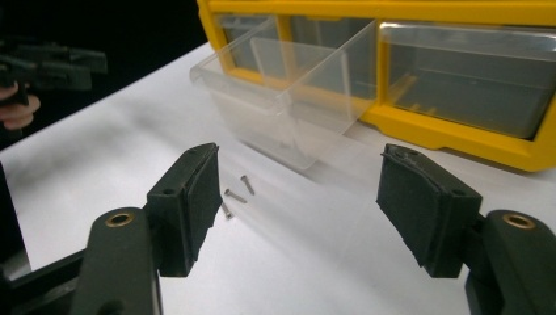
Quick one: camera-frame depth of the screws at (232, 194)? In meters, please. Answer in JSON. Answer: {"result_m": 0.266}
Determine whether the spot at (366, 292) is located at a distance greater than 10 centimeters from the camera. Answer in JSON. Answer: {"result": true}
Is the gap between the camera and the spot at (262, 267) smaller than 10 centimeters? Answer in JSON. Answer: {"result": false}
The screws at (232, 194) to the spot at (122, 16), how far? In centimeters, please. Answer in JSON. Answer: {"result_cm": 61.7}
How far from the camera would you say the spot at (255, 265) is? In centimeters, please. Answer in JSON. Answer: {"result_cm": 21.1}
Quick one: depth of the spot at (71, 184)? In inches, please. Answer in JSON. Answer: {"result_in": 13.3}
